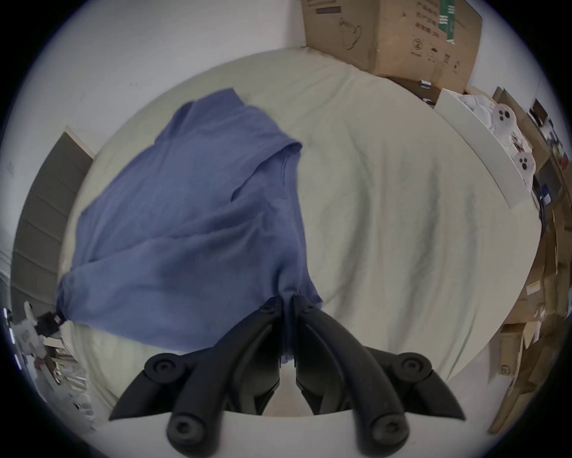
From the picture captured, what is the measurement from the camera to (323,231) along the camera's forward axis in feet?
0.509

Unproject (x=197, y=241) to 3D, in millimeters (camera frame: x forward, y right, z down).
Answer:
(162, -93, 12)

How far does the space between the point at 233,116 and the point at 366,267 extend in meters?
0.284

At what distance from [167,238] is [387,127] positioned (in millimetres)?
339

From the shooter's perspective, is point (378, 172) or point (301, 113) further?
point (301, 113)

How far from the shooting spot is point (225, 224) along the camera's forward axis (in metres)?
0.168

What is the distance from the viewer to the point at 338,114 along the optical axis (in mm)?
217

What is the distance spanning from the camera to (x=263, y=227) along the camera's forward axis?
0.162 metres

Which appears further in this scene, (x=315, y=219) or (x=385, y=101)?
(x=385, y=101)

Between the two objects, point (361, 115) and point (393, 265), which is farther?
point (361, 115)

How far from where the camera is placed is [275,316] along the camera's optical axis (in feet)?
0.268

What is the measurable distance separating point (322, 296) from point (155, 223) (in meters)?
0.219

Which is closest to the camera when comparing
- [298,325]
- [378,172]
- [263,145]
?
[298,325]

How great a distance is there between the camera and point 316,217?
0.527 ft

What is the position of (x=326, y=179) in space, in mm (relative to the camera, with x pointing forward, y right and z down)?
(175, 44, -54)

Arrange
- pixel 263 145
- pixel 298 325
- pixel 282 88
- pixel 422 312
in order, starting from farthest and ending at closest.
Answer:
pixel 282 88 > pixel 263 145 > pixel 422 312 > pixel 298 325

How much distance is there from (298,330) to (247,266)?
89 mm

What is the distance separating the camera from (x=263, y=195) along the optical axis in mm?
171

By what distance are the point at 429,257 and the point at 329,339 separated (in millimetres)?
143

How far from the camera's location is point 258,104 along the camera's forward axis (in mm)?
256

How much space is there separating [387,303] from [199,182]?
246 millimetres

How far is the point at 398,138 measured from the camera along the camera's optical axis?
0.616ft

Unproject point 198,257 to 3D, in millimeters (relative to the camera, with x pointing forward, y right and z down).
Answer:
(160, -91, 29)
